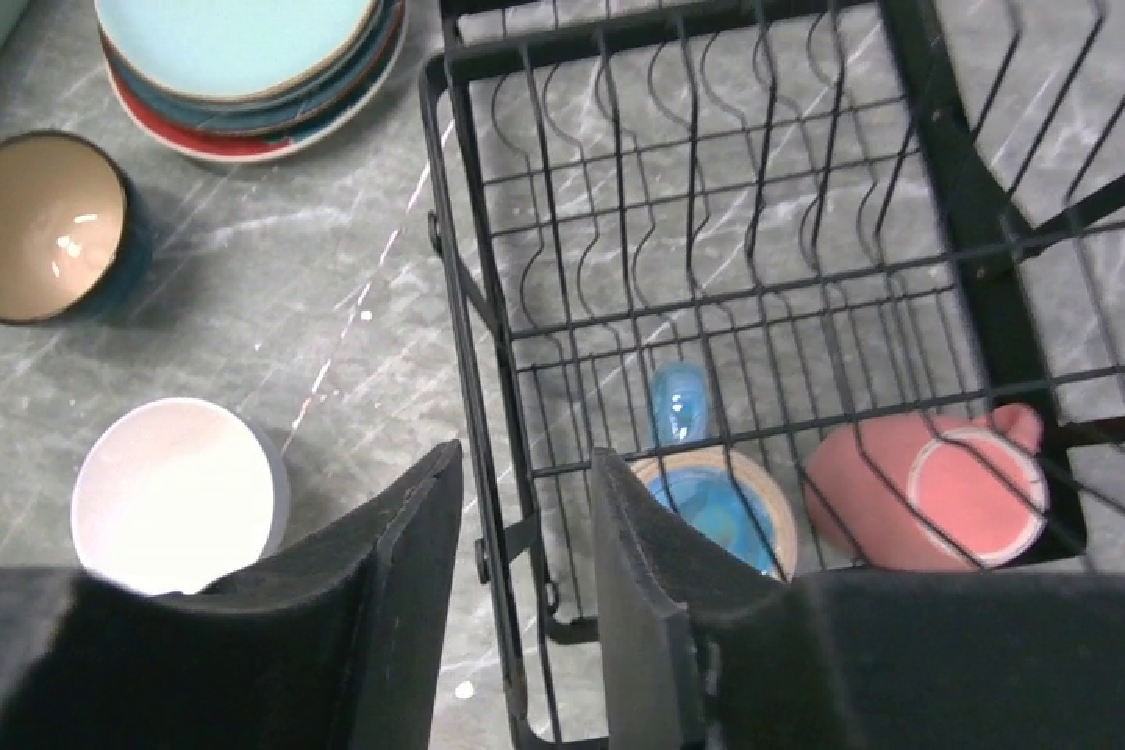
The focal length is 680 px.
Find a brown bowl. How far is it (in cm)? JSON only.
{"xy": [33, 217], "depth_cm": 44.2}
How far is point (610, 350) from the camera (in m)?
0.44
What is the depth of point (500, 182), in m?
0.45
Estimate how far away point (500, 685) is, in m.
0.41
